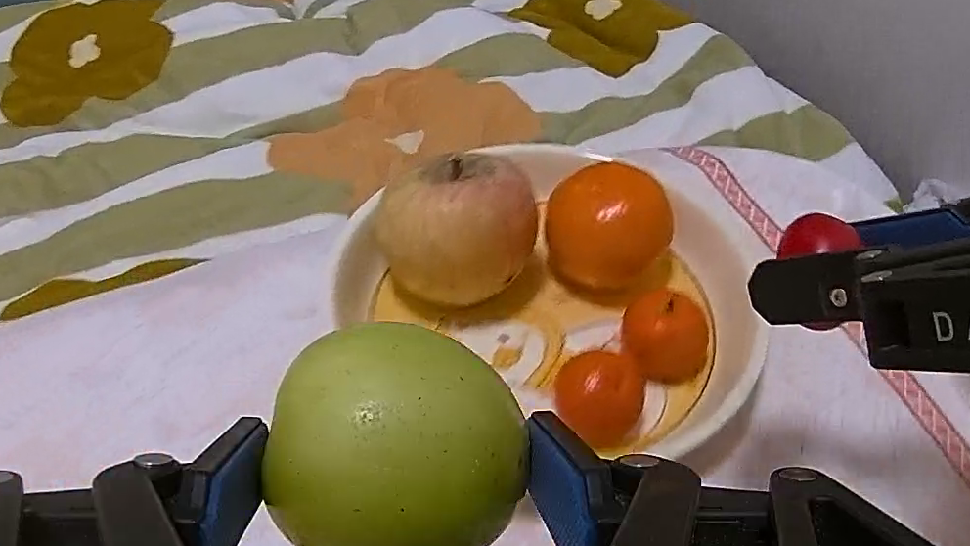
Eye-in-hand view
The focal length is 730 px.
[request] For someone facing the lens head-on, which arm, right or left, would have to reach across their body to touch the pink-and-white towel at (97, 370)?
[reply] Left.
[request] Seen from the camera, does reaching the pale yellowish apple at (460, 228) from its left put the hand between the large orange at (609, 225) and the pale yellowish apple at (460, 228)?
[reply] No.
[request] Does a rightward nudge carry the pink-and-white towel at (97, 370) toward the centre or away from the centre of the image?
[reply] Toward the centre.
[request] If this image were projected onto a thin screen and watched from in front of the screen, would the pale yellowish apple at (460, 228) appear to the left or right of the large orange at (609, 225)?
[reply] Left.
